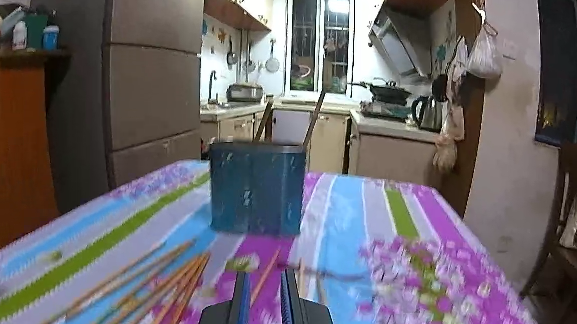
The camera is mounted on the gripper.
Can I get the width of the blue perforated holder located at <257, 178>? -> 0.142 metres
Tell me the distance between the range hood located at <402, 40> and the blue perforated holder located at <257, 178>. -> 2.065 metres
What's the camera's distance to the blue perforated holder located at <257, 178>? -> 0.460 metres
